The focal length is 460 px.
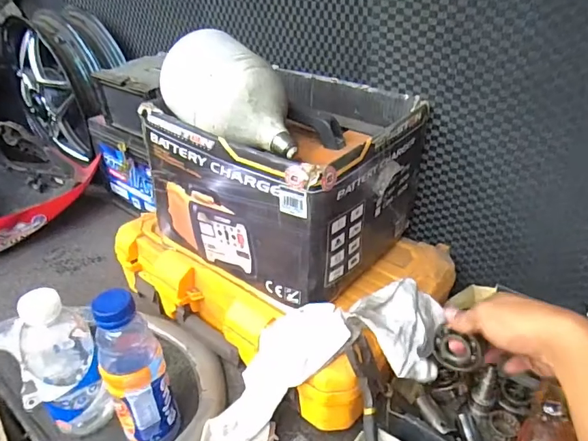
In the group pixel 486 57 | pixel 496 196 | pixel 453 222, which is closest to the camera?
pixel 486 57

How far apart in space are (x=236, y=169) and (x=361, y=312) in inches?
8.52

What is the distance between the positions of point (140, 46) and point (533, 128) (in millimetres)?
801

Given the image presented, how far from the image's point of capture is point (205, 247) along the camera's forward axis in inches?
24.02

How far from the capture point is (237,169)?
1.651 ft

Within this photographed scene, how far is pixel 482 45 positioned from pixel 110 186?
2.502ft

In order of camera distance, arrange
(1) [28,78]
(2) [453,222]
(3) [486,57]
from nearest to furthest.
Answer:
(3) [486,57]
(2) [453,222]
(1) [28,78]

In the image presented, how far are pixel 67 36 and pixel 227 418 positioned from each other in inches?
32.60

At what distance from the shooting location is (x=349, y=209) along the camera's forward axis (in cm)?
52.0

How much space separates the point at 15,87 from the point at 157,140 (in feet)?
2.440

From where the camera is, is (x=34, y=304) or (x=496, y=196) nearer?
(x=34, y=304)

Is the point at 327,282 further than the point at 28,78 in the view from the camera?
No

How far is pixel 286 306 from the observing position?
0.567 meters

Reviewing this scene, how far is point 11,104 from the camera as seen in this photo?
42.94 inches

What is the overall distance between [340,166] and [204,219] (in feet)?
0.647

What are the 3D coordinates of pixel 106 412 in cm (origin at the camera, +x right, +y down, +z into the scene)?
(-23.6, 24.2, 58.2)

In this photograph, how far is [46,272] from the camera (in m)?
0.845

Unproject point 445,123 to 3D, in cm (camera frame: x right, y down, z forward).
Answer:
(20.3, -13.0, 62.0)

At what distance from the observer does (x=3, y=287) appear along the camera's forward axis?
31.81 inches

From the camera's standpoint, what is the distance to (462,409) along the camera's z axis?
0.573 metres

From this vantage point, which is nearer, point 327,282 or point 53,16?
point 327,282

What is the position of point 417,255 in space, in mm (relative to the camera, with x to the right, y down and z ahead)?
(180, 51, 670)

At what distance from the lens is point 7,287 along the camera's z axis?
31.74 inches
